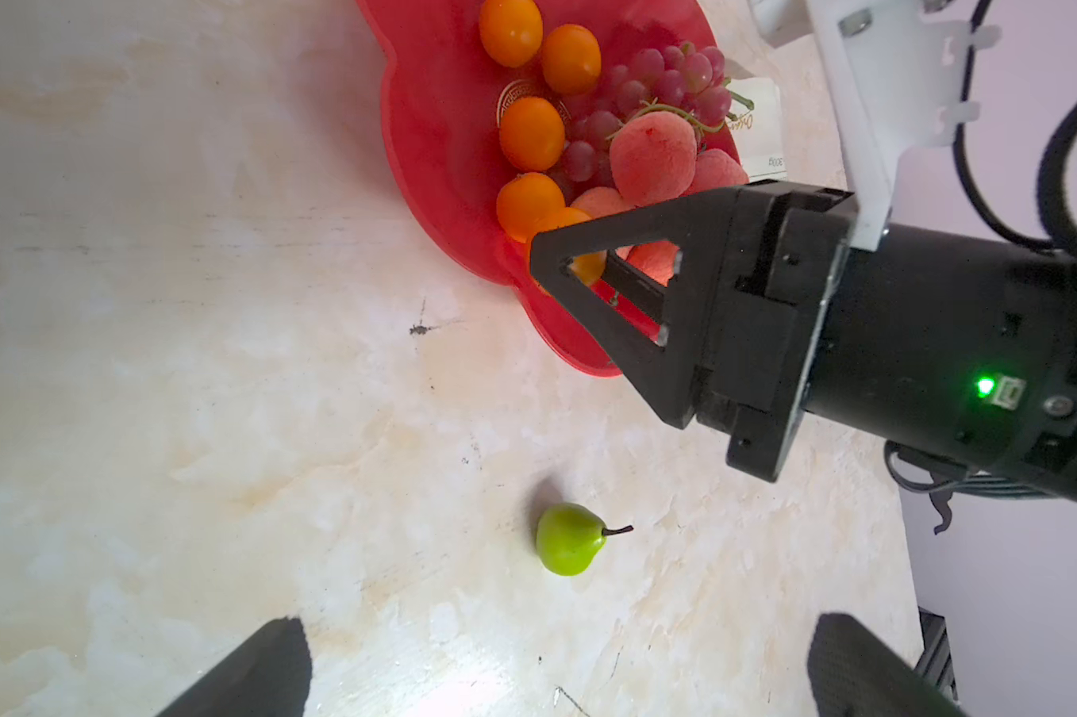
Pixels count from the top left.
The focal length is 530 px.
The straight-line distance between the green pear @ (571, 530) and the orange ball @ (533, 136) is 0.17 m.
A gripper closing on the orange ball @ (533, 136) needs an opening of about 0.03 m.
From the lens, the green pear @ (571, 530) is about 0.25 m away.
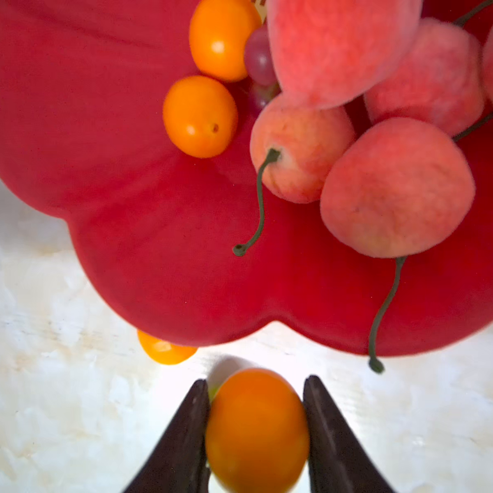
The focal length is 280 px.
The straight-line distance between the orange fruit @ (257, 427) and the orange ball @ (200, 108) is 0.11 m.
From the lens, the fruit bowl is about 0.13 m away.
